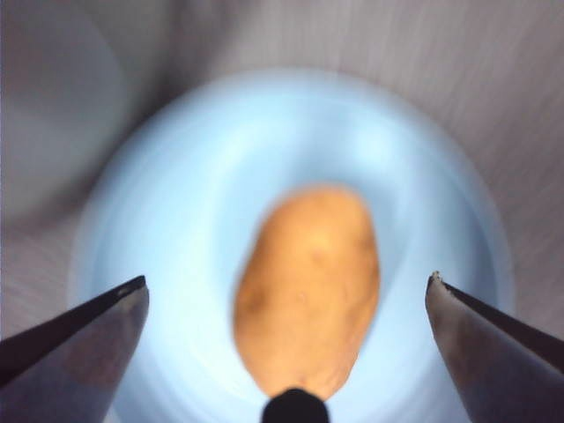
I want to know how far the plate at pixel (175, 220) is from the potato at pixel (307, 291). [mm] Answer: about 98 millimeters
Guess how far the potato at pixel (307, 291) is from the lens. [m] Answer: about 0.16 meters
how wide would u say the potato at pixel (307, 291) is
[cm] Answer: about 6 centimeters
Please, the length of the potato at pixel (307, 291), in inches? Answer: about 4 inches
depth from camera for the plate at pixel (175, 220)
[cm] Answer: about 22 centimeters
